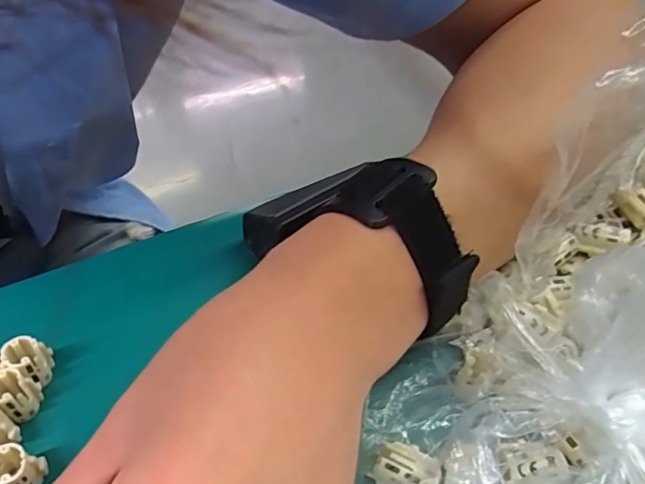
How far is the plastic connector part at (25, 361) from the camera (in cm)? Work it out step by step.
Edges: (0, 348), (52, 374)
Actual size ≈ 2.4 cm
Size in the image = √((52 - 0)² + (374 - 348)²) = 58 px
Focal length ≈ 510 px
Distance from the camera = focal length · actual size / size in the image = 510 · 2.4 / 58 = 21.1 cm
